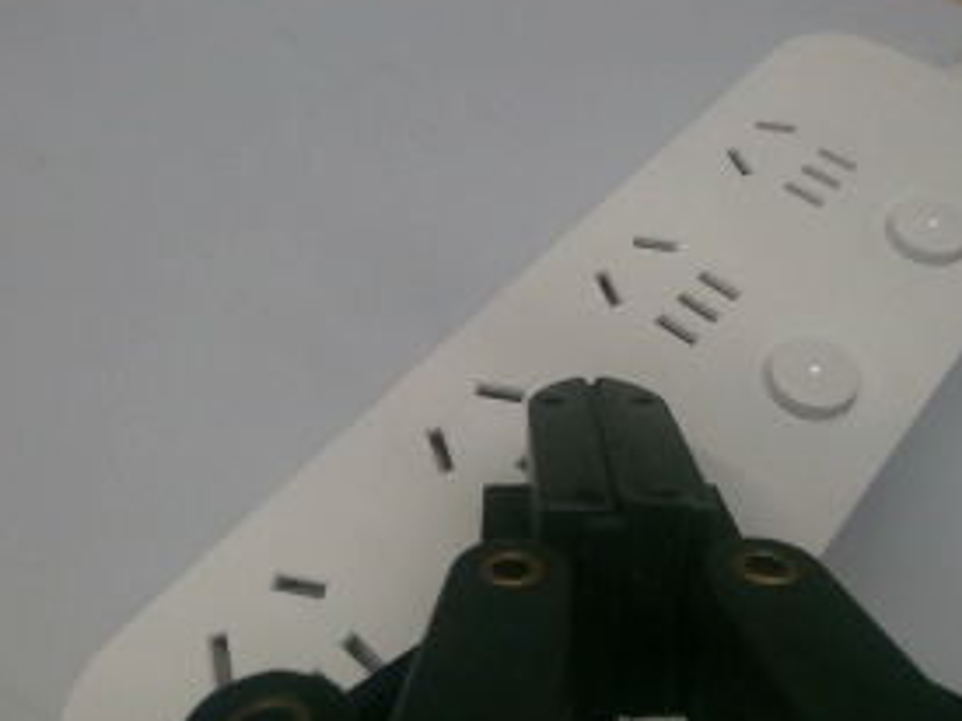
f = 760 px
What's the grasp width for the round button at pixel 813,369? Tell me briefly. I'd put it at 14 millimetres.
